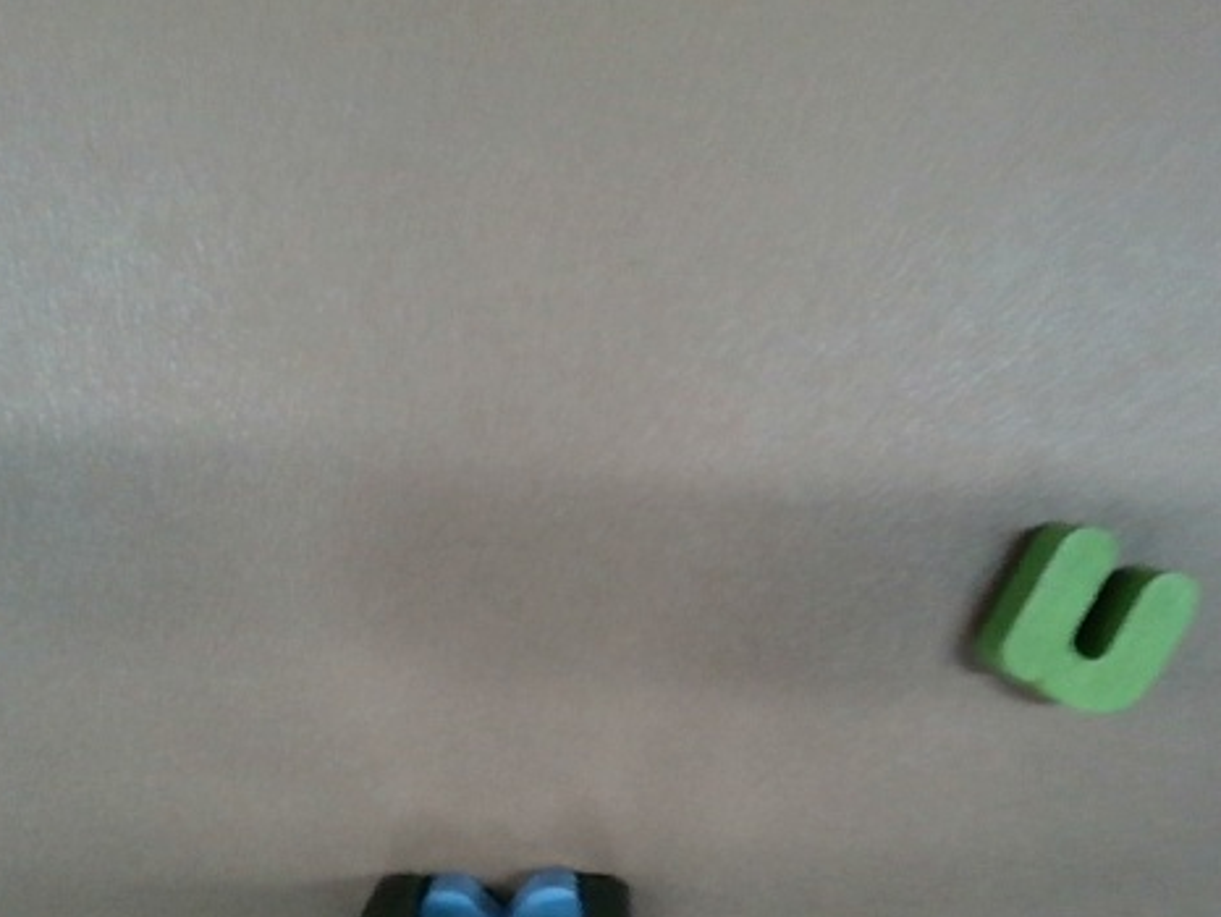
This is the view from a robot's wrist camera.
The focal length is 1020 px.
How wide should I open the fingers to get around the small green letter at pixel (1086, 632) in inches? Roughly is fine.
1 inch.

